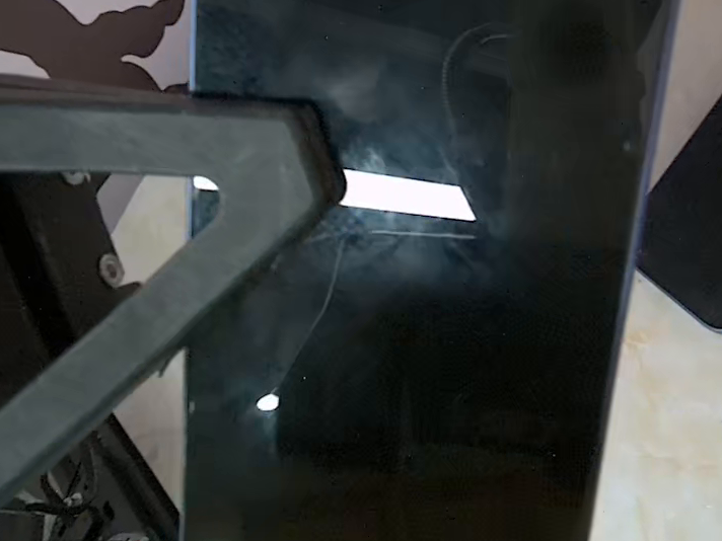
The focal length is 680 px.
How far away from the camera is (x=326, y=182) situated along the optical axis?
10.0 centimetres

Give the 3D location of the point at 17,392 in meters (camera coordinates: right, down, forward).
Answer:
(-0.049, 0.016, 0.114)

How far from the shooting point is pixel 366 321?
111 millimetres

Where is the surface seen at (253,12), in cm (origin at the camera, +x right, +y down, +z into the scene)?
(-1.5, -3.6, 10.2)

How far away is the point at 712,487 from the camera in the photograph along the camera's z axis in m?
0.269

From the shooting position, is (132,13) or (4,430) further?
(132,13)

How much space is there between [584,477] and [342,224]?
0.053m

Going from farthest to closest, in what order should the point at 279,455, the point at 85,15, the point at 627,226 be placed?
the point at 85,15
the point at 279,455
the point at 627,226

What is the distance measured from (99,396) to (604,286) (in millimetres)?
77

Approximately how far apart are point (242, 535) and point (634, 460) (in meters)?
0.220

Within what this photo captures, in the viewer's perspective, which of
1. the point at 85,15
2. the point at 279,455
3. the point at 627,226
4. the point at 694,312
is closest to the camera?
the point at 627,226

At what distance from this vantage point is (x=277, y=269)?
0.112m

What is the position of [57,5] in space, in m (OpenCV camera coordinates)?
(-0.248, -0.211, 0.609)

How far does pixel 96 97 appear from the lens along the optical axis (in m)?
0.105

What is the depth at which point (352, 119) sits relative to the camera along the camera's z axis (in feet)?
0.335

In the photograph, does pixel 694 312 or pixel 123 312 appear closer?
pixel 123 312

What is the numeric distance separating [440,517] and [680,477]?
0.682 ft

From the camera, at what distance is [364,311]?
11.0cm

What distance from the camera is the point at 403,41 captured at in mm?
96

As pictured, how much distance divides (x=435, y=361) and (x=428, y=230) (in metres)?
0.020

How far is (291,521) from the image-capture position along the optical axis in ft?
0.409

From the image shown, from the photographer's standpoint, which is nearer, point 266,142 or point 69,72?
point 266,142

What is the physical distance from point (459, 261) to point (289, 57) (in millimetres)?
38
